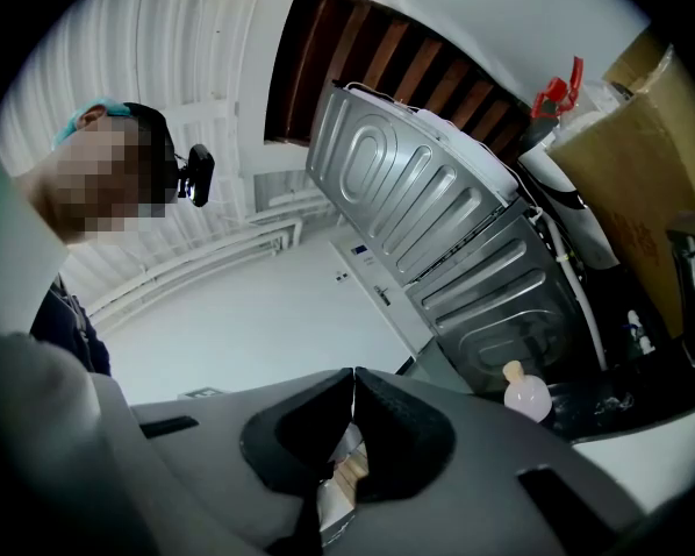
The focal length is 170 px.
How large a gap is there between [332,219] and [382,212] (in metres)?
2.33

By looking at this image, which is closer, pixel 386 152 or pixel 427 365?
pixel 386 152

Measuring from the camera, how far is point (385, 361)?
2.02 m

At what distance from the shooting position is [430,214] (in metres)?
0.49

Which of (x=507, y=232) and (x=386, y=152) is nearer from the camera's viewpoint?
(x=507, y=232)

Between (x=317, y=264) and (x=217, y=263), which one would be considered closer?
(x=217, y=263)

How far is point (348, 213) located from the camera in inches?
29.80

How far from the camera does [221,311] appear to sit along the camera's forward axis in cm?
167.5

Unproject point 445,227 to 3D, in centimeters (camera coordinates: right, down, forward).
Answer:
(29.1, -15.1, 46.7)

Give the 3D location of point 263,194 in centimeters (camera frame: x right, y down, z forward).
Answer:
(-91.3, -89.4, 169.6)

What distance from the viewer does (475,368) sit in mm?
543

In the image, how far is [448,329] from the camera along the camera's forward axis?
1.948 feet

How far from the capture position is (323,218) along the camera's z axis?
272.0 centimetres

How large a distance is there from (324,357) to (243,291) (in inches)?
46.86

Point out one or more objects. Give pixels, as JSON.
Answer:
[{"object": "bottle", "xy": [529, 396]}]

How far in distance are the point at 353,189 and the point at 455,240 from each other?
1.452 feet

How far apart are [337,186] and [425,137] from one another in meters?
0.44

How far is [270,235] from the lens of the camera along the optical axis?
1966 millimetres
